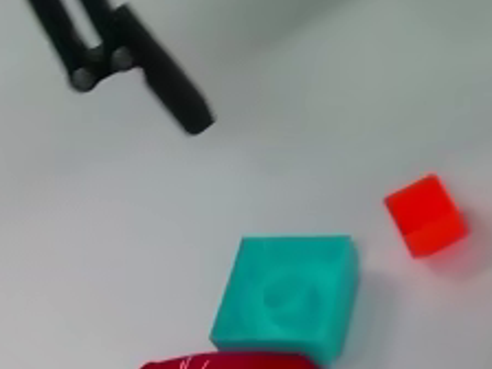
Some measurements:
**Question:** Is the list [the small orange-red block seen at (429, 220), the teal block seen at (288, 302)] already sorted by image x from smallest to largest, with x growing rightward?
**Answer:** no

**Question:** To describe the teal block seen at (288, 302) compared to the small orange-red block seen at (429, 220) in real life, which word is accurate, smaller or bigger?
**Answer:** bigger

**Question:** If this photo is mirrored horizontally, which side of the teal block seen at (288, 302) will the small orange-red block seen at (429, 220) be on, left or right?
**Answer:** left

**Question:** For a product photo, which of the small orange-red block seen at (429, 220) or the teal block seen at (288, 302) would fit in the smaller light tent?
**Answer:** the small orange-red block

